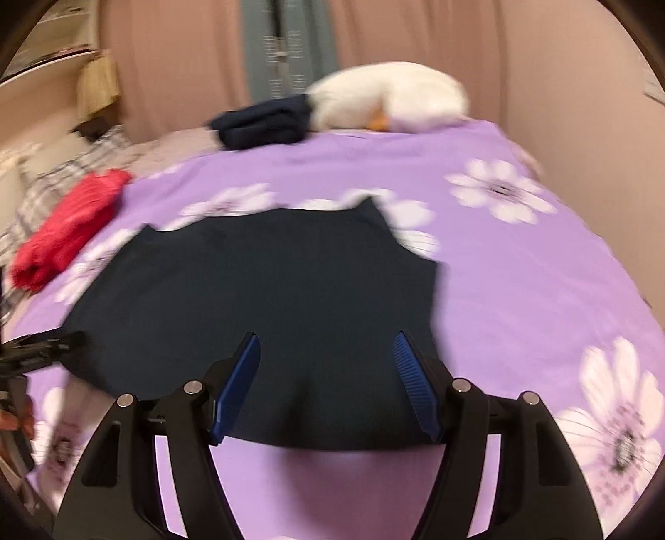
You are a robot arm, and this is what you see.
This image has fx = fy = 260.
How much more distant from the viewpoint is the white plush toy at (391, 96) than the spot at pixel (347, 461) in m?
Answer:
0.390 meters
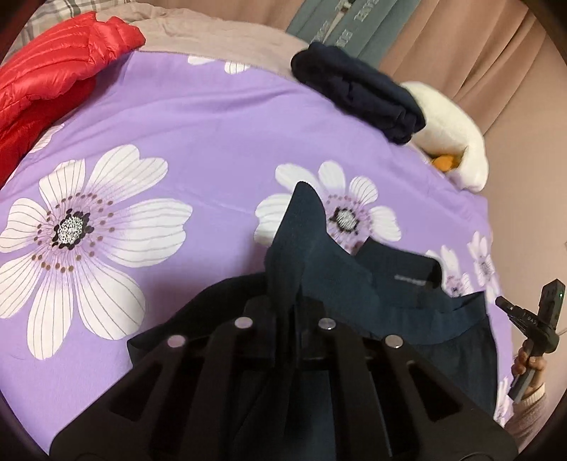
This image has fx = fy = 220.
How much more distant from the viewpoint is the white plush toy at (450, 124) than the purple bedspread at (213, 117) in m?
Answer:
0.149 meters
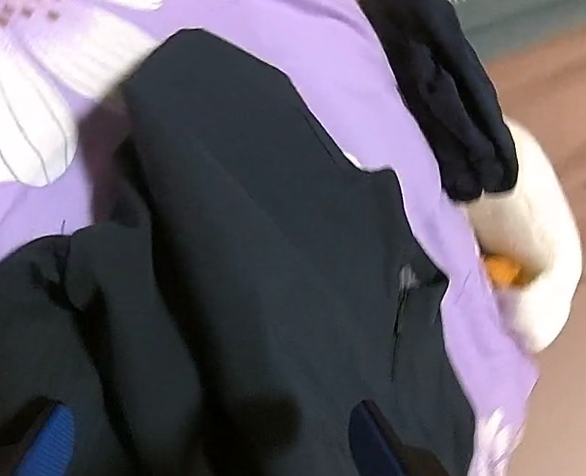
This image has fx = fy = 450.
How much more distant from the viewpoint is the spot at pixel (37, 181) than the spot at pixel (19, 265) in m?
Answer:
0.025 meters
